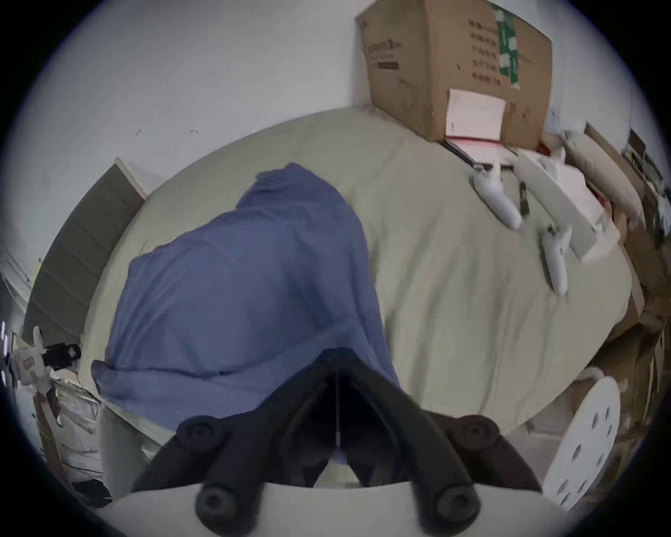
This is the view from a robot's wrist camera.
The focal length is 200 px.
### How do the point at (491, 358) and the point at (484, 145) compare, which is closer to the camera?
The point at (491, 358).

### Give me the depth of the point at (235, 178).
19.3 inches.

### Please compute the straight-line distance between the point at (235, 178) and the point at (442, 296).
22.8 inches.

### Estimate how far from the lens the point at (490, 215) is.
10.4 inches.

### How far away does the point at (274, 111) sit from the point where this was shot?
29.1 inches.

